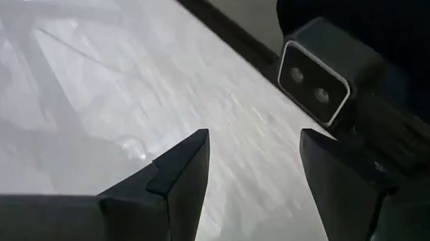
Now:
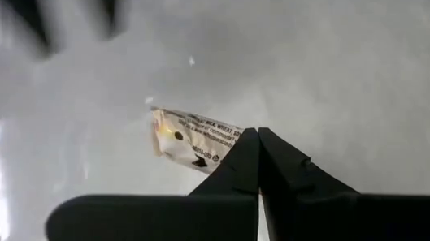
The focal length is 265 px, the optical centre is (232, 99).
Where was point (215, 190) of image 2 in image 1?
on the gripper
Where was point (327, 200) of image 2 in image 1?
on the gripper
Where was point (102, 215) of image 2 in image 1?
on the gripper
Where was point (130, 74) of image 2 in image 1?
out of view
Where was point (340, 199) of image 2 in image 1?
on the gripper
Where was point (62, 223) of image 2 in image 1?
on the gripper
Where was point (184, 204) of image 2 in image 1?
on the gripper
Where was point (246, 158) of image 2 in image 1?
on the gripper
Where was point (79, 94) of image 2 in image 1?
out of view
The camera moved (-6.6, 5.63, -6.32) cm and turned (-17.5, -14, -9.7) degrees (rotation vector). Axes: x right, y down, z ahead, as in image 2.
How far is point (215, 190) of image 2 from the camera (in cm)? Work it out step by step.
Match in image 1: it moves with the camera, so can't triangulate
Estimated depth ~ 5.9 cm
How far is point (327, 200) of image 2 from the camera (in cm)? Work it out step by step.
Match in image 1: it moves with the camera, so can't triangulate
Estimated depth ~ 4.5 cm
